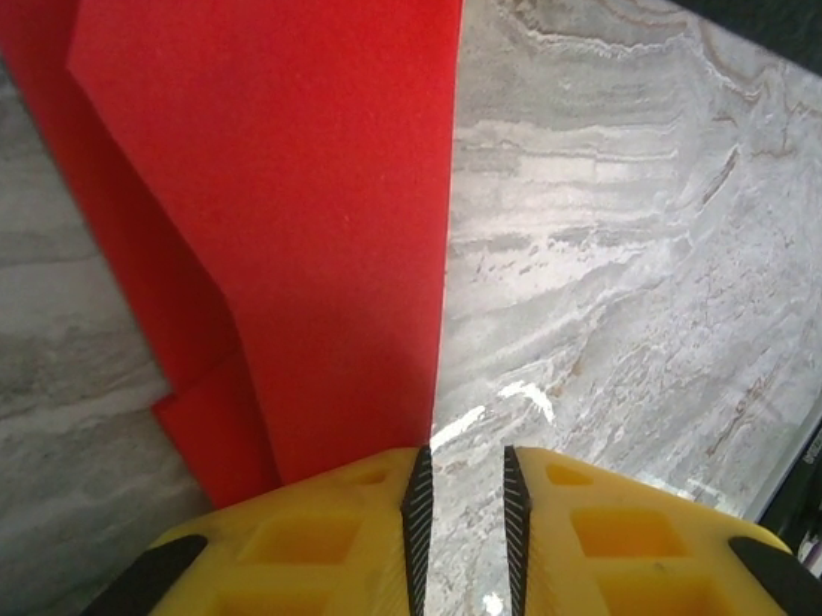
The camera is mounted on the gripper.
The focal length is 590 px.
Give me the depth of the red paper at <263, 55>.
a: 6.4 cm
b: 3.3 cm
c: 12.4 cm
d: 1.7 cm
a
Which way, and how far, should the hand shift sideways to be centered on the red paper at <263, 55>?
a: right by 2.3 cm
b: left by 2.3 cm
b
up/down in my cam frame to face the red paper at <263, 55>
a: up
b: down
a
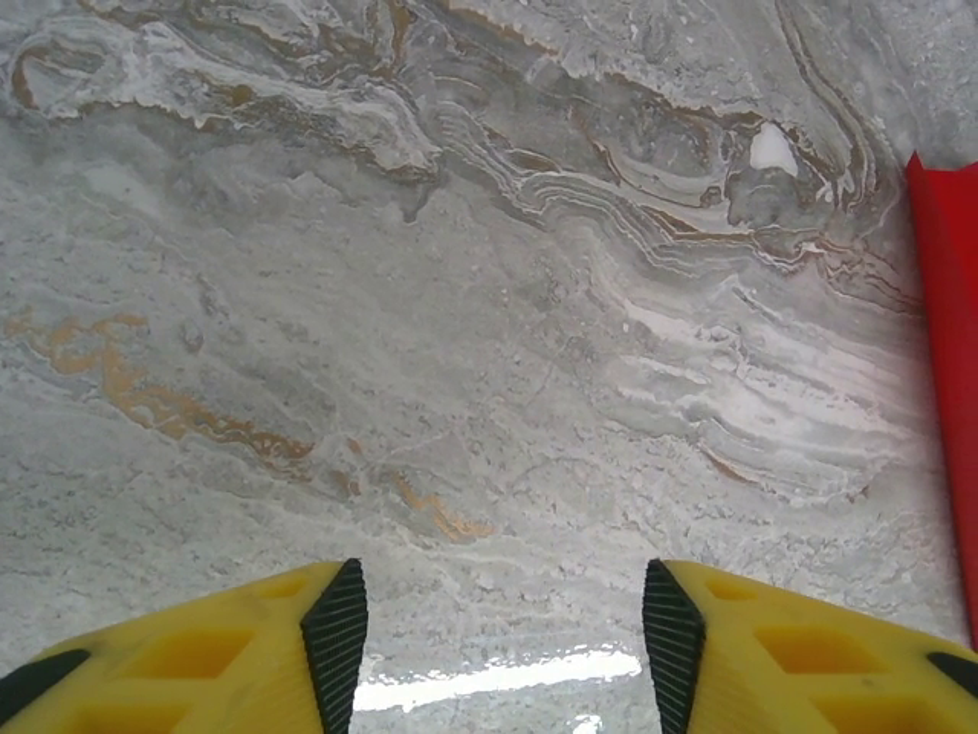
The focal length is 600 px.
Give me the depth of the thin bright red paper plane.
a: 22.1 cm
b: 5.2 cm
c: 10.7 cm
a
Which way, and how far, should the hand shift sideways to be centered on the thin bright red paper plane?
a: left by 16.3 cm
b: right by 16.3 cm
b
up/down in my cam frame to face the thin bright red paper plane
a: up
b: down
a
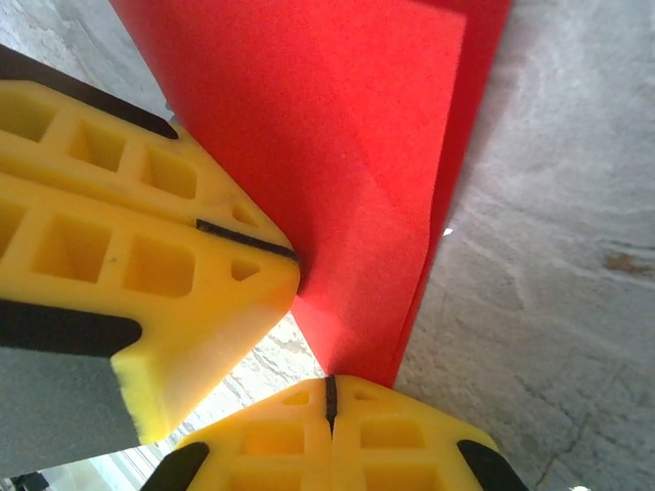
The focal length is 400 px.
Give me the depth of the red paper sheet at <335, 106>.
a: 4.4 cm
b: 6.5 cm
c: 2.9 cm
b
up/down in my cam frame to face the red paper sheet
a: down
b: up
b
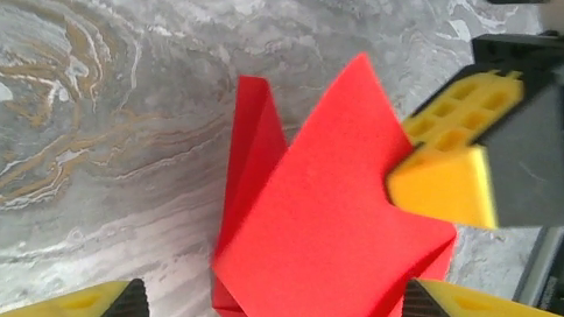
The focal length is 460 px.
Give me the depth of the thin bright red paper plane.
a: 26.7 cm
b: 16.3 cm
b
